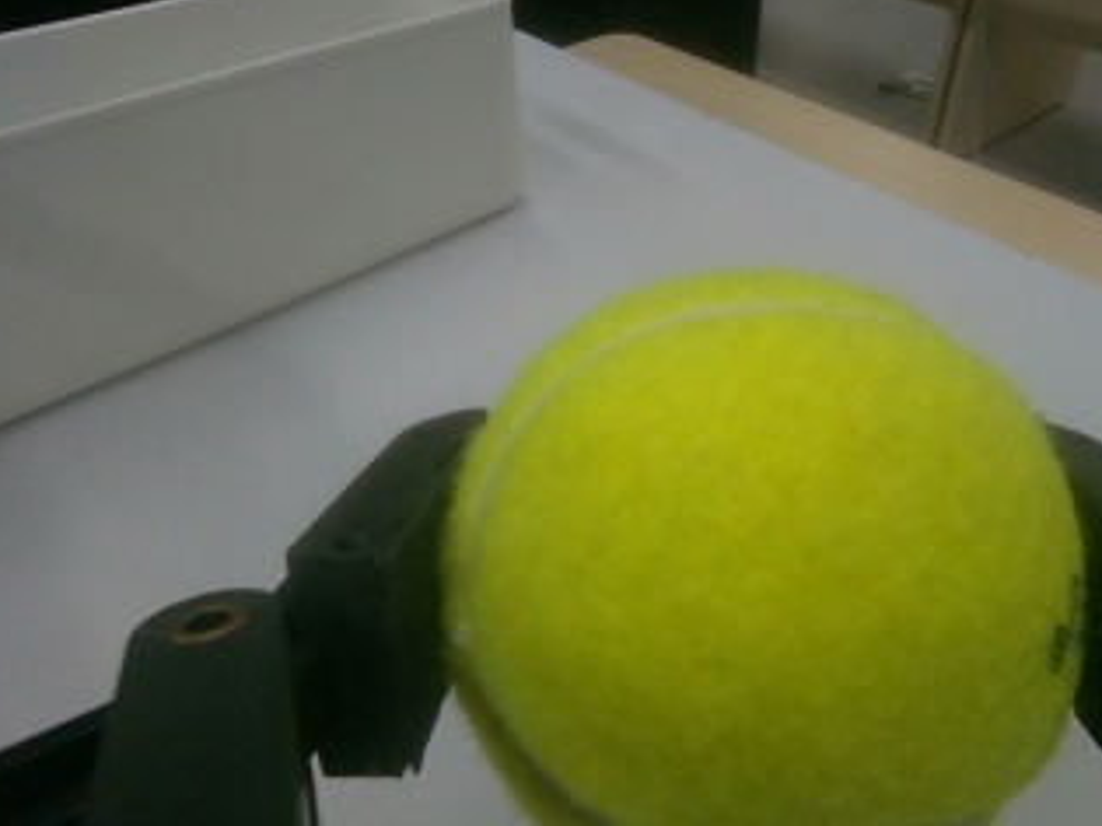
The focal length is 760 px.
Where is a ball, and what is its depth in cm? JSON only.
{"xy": [764, 579], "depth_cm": 6.8}
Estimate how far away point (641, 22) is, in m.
1.299
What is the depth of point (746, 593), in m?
0.068
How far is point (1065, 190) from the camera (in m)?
1.706
